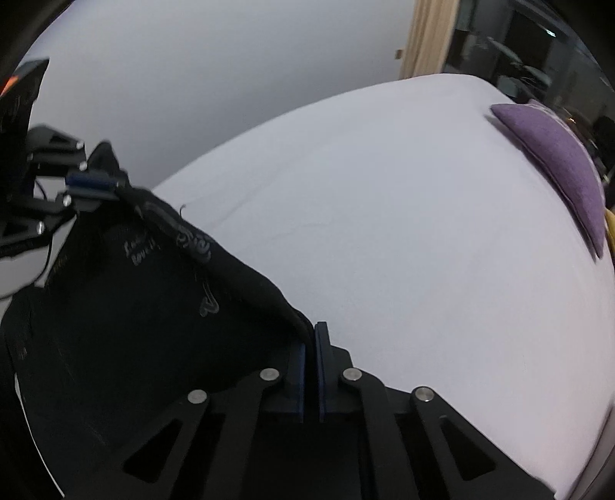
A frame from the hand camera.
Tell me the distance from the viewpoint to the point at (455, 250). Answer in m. Somewhere near 0.218 metres.
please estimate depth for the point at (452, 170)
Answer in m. Its depth is about 0.276 metres.
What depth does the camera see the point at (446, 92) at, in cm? About 41.4 centimetres.
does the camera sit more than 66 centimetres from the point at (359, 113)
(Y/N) N
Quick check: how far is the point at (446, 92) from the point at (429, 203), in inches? 18.6 inches or so.
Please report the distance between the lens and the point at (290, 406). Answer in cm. It's roughly 7.0 centimetres from the lens.
